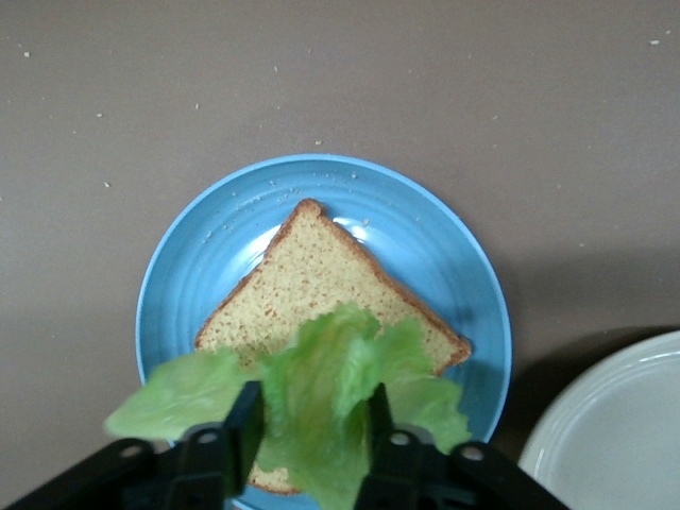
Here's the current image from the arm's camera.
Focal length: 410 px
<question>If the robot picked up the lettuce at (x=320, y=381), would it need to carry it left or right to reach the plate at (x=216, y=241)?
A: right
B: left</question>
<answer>B</answer>
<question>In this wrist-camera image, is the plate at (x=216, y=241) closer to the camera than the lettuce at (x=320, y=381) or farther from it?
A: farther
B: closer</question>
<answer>A</answer>
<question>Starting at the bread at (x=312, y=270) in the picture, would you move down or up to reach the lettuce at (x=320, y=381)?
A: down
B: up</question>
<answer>A</answer>
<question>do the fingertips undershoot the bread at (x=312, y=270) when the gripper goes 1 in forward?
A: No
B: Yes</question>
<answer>B</answer>
